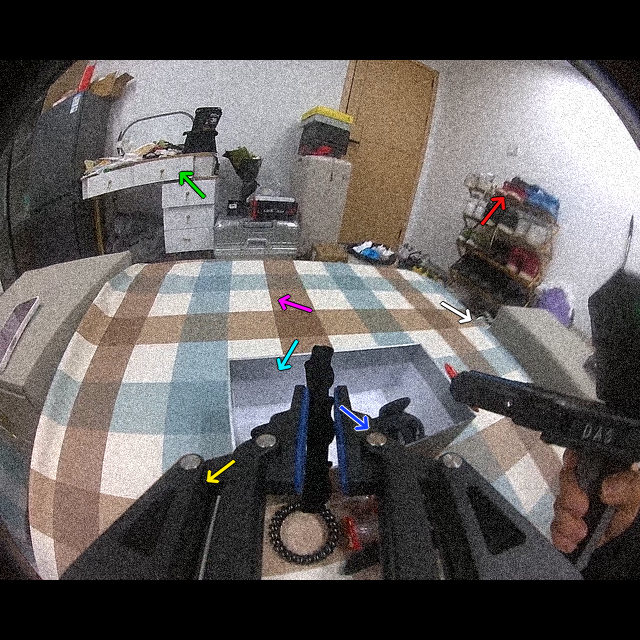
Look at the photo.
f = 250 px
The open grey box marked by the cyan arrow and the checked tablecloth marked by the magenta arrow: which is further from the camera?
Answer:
the checked tablecloth
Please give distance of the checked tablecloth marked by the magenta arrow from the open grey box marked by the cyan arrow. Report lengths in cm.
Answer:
20.3 centimetres
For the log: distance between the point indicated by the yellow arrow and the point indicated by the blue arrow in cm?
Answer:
5.9 centimetres
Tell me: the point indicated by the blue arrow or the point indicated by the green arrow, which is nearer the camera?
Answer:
the point indicated by the blue arrow
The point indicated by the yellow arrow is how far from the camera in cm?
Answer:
6.0 centimetres
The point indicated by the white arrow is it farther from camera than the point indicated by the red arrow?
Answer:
nope
